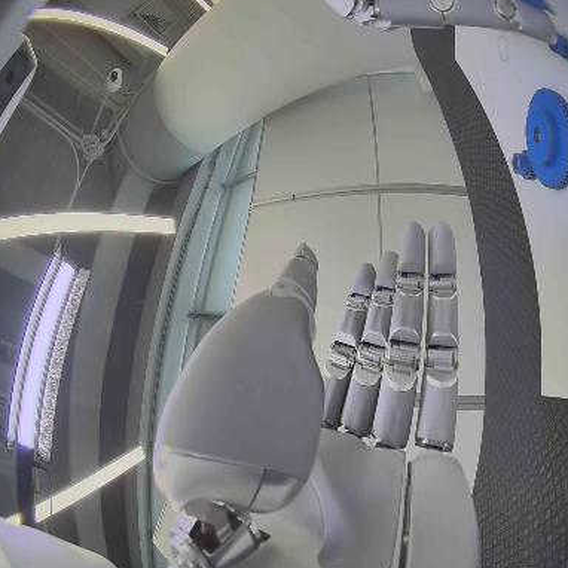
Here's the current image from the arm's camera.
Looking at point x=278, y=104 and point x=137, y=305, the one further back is point x=137, y=305.
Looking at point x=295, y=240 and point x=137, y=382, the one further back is point x=137, y=382.
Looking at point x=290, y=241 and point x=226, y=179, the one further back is point x=226, y=179.
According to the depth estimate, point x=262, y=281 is 119 centimetres from the camera.
